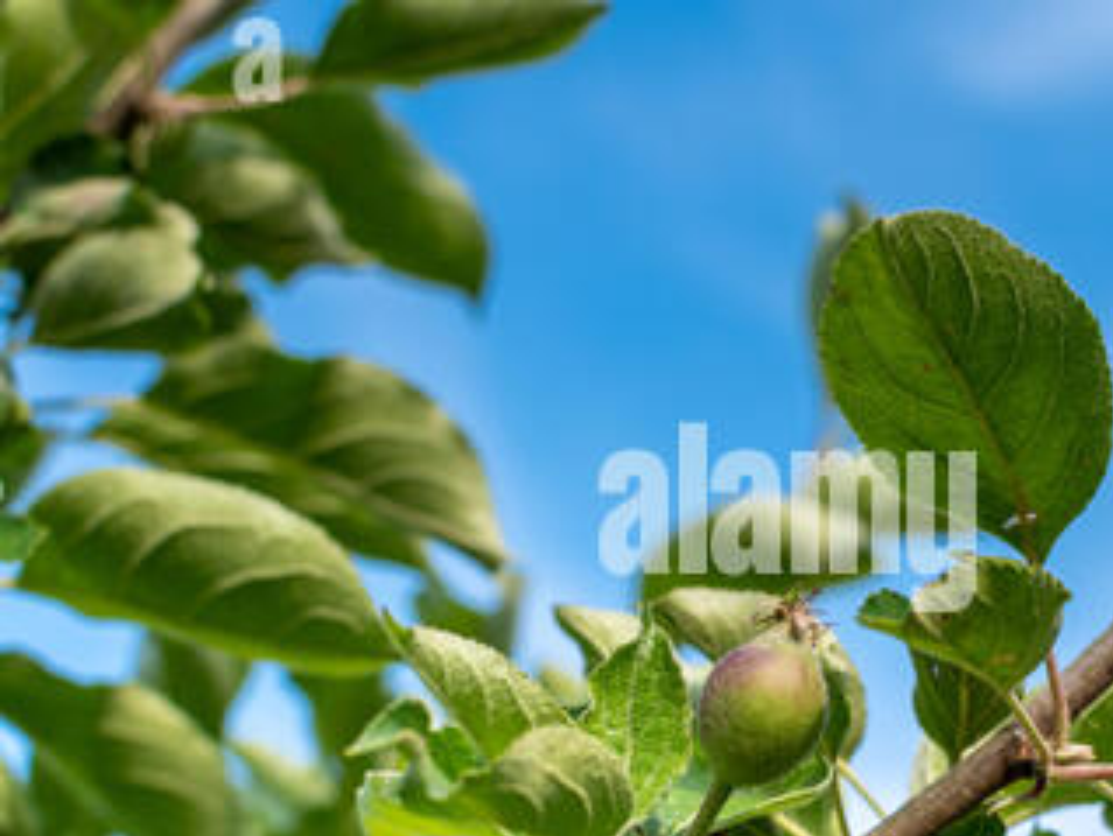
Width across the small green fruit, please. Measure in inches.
Approximately 0.6 in
